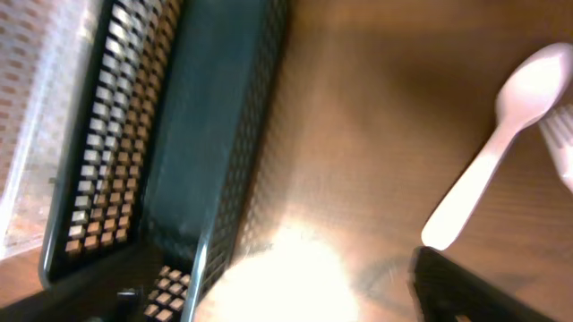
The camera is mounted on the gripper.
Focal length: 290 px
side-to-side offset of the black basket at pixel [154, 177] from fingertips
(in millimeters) Measured sideways from the fingers, the position of the black basket at pixel [154, 177] is 129 millimeters to the left.
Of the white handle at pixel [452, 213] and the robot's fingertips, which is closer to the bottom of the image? The robot's fingertips are nearer the bottom of the image than the white handle at pixel [452, 213].
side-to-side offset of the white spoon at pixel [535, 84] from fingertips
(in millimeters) Measured sideways from the fingers, the position of the white spoon at pixel [535, 84] is 182 millimeters to the right.
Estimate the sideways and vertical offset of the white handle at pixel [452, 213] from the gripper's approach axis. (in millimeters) To line the gripper up with the white handle at pixel [452, 213] in its own frame, it should move 130 millimeters to the right and 60 millimeters down.
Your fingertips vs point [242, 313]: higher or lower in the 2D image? In the 2D image, the fingertips appear higher than point [242, 313].
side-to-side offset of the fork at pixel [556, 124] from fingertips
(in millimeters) Measured sideways from the fingers, the position of the fork at pixel [556, 124] is 196 millimeters to the right.
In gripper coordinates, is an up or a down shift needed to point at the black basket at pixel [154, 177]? In the gripper's frame, pointing straight at the black basket at pixel [154, 177] requires the gripper to move down.
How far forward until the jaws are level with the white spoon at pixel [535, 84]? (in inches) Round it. The approach depth from the fingertips to the white spoon at pixel [535, 84] is about 6 inches.
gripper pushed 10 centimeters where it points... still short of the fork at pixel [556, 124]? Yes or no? yes
